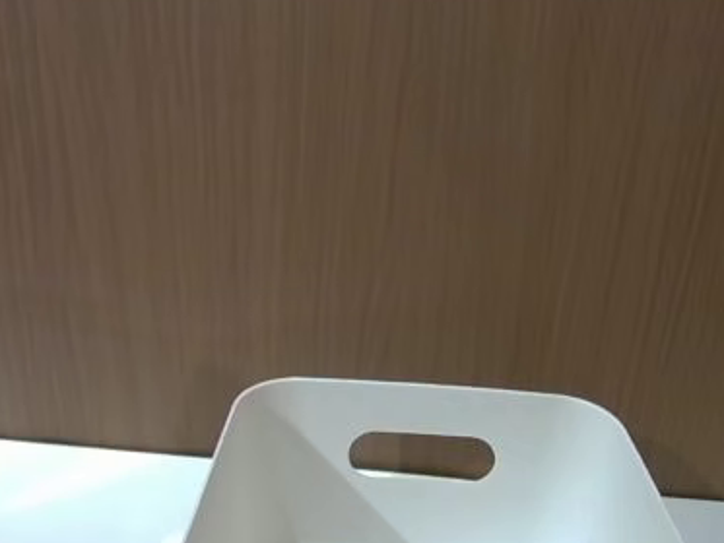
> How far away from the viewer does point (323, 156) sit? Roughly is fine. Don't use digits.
forty-three centimetres
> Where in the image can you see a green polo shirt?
not in view
